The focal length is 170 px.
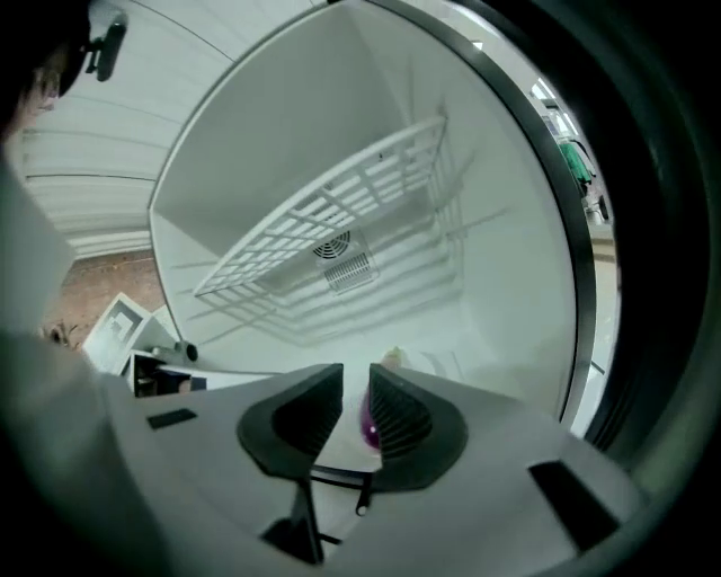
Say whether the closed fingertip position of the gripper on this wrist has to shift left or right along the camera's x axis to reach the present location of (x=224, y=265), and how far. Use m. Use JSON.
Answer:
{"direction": "left", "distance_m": 0.146}

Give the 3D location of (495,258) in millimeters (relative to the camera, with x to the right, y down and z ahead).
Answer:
(112, -21, 119)

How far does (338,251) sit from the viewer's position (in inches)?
11.56

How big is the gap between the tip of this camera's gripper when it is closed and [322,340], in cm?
26.8

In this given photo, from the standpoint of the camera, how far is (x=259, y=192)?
0.26m

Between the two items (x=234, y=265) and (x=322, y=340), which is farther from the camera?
(x=322, y=340)

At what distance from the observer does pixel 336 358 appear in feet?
1.15

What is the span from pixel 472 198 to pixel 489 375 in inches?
7.80

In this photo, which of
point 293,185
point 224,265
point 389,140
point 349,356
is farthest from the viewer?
point 349,356

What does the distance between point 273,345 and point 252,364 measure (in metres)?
0.06

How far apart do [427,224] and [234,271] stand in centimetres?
29.5

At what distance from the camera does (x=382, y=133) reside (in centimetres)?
21.2

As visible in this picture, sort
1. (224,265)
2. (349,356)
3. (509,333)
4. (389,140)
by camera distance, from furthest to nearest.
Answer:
(349,356) → (224,265) → (509,333) → (389,140)

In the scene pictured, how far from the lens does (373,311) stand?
31.2cm

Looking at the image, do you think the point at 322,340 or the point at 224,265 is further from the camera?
the point at 322,340

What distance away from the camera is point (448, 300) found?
26.7 cm

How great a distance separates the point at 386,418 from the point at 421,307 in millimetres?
224

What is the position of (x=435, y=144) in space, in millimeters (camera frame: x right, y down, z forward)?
(62, -114, 109)

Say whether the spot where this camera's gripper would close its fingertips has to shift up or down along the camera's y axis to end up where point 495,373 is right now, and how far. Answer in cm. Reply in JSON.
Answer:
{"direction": "down", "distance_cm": 5.4}

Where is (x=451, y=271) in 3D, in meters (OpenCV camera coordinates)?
(0.149, -0.021, 0.256)

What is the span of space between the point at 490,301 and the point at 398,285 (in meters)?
0.15

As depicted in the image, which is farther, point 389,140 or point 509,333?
point 509,333

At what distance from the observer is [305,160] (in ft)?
0.78

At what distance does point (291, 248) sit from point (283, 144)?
154 millimetres

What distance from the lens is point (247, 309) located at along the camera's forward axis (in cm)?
28.4

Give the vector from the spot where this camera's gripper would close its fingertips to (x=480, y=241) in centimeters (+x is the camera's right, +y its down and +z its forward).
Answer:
(11.6, -9.1, 2.6)

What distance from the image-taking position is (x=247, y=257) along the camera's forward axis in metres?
0.18
